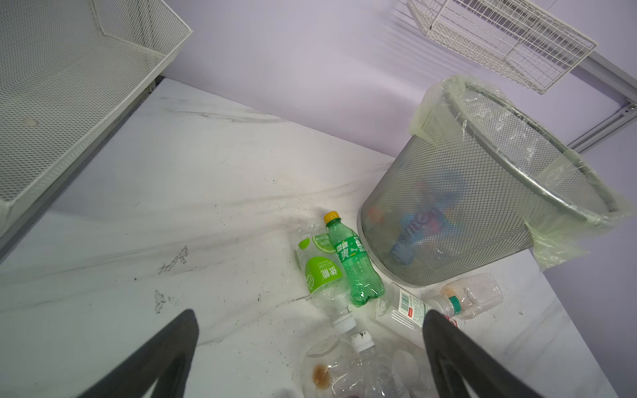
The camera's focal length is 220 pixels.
Tell me the sideways offset of the green bottle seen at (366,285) relative to the end effector. Report lengths in mm. Answer: 90 millimeters to the right or so.
Which is nearer the gripper, the lime-green label seen at (321,270) or the yellow cap? Answer: The lime-green label is nearest.
Distance of the green bottle from the lens? Report lengths in mm. Answer: Looks like 361 millimeters.
